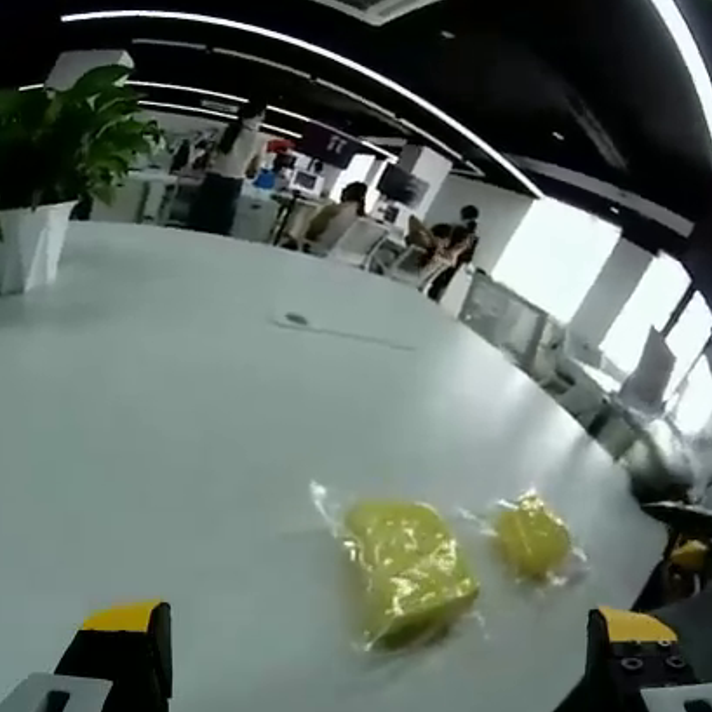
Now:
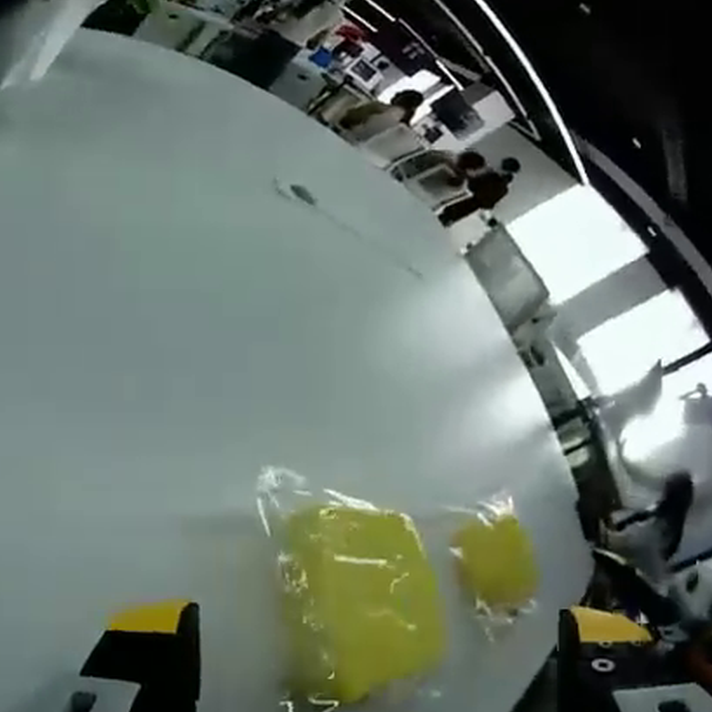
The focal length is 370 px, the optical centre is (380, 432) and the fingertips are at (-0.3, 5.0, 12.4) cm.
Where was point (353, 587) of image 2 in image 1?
[392, 546]
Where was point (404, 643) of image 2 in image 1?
[444, 581]
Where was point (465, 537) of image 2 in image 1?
[501, 522]
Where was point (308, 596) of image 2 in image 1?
[366, 564]
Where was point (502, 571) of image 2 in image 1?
[543, 546]
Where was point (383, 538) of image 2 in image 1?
[408, 514]
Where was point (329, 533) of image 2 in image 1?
[368, 515]
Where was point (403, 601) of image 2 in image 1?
[436, 554]
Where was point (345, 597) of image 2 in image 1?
[388, 552]
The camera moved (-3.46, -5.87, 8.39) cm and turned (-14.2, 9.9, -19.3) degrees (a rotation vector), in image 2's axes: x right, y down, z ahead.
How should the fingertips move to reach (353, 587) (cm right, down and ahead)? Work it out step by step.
Match in image 1: (392, 546)
Lens distortion: small
With the camera's turn undone = (392, 546) rotated by (14.2, -9.9, 19.3) degrees = (307, 440)
Shift in y = 440 - 587 = -147 px
Pixels from centre = 440 - 432 = 8 px
Depth = (focal length * move down - pixels from centre * move ahead) / shift = (370 * (-5.87) - 8 * 8.39) / (-147) = (-2171.9 - 67.12) / (-147) = -2239.02 / (-147) = 15.2 cm
Right of the camera: about -1.2 cm
Down from the camera: about 6.8 cm
From the fingertips = (right, down, depth) - fingertips = (-1.2, 6.8, 15.2) - (-0.3, 5.0, 12.4) = (-0.9, 1.8, 2.8) cm
Would the fingertips close on that exact spot? no
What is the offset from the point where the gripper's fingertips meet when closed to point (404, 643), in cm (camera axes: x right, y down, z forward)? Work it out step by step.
Match in image 1: (444, 581)
Lens distortion: large, but it has little effect on this depth
With the camera's turn undone = (444, 581) rotated by (14.2, -9.9, 19.3) degrees = (344, 484)
Shift in y = 484 - 643 = -159 px
Pixels from centre = 484 - 432 = 52 px
Depth = (focal length * move down - pixels from centre * move ahead) / shift = (370 * (-5.87) - 52 * 8.39) / (-159) = (-2171.9 - 436.28) / (-159) = -2608.18 / (-159) = 16.4 cm
Right of the camera: about 1.2 cm
Down from the camera: about 10.6 cm
From the fingertips = (right, down, depth) - fingertips = (1.2, 10.6, 16.4) - (-0.3, 5.0, 12.4) = (1.5, 5.6, 4.0) cm
Would the fingertips close on that exact spot? no
